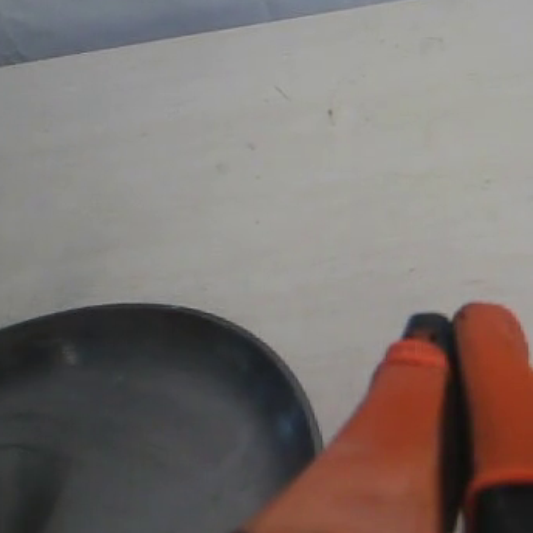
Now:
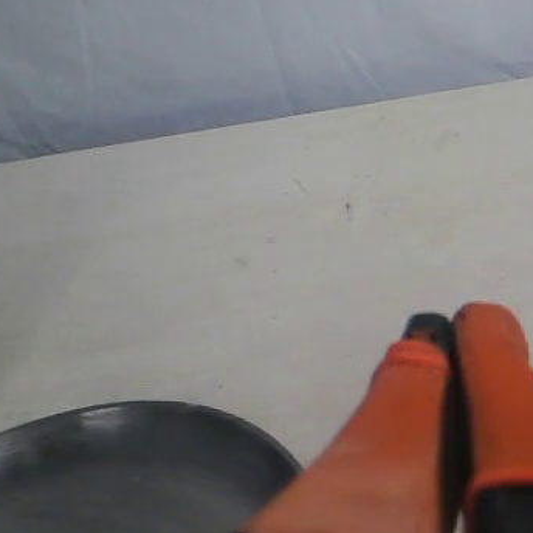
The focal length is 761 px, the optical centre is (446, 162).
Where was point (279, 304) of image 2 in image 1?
[262, 209]
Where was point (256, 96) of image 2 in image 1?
[233, 2]
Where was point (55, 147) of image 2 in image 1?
[26, 57]
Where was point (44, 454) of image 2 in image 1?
[26, 357]
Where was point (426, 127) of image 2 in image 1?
[410, 32]
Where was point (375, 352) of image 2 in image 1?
[360, 254]
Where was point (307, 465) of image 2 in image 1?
[293, 363]
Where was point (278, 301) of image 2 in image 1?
[260, 206]
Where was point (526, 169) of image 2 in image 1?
[512, 73]
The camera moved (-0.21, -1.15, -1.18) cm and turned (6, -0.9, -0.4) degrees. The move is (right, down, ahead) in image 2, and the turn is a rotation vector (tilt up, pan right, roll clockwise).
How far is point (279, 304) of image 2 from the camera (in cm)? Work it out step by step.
Same point in image 1: (262, 209)
Lens distortion: small
With the camera's turn undone = (262, 209) rotated by (-6, 0.9, 0.4) degrees = (272, 288)
Disparity in y = 288 − 304 = -16 px
Pixels from centre = 288 − 162 = 126 px
Depth = (focal length × move down − pixels from centre × move ahead) ÷ disparity = (761 × (-1.15) − 126 × (-1.18)) ÷ (-16) = (-875.15 − (-148.68)) ÷ (-16) = -726.47 ÷ (-16) = 45.4 cm
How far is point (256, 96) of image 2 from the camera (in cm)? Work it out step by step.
Same point in image 1: (233, 2)
Lens distortion: small
With the camera's turn undone = (233, 2) rotated by (-6, 0.9, 0.4) degrees = (250, 83)
Disparity in y = 83 − 96 = -13 px
Pixels from centre = 83 − 162 = -79 px
Depth = (focal length × move down − pixels from centre × move ahead) ÷ disparity = (761 × (-1.15) − (-79) × (-1.18)) ÷ (-13) = (-875.15 − 93.22) ÷ (-13) = -968.37 ÷ (-13) = 74.5 cm
